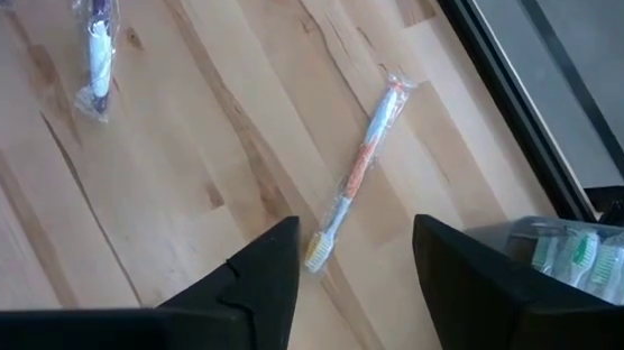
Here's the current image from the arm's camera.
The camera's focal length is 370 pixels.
required lateral move for the black frame rail = Right.
Image up/down needed from the gripper's centerline for the black frame rail = Up.
fingertips → the orange-and-white wrapped toothbrush = 0.204 m.
the black frame rail forward distance from tips along the approach axis = 0.263 m.
